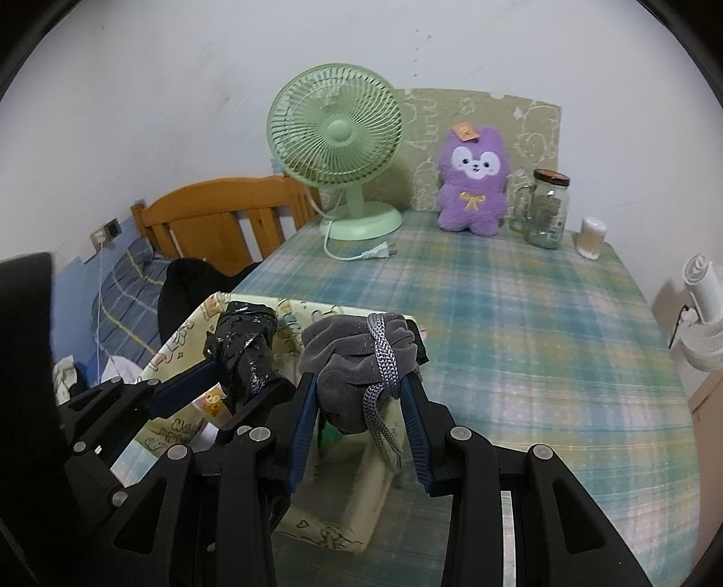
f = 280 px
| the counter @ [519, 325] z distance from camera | 29.7 centimetres |
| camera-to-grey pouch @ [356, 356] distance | 12.1 centimetres |
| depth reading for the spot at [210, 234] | 83.5 centimetres |
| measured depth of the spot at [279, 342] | 24.2 centimetres |
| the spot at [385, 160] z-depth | 40.9 centimetres |
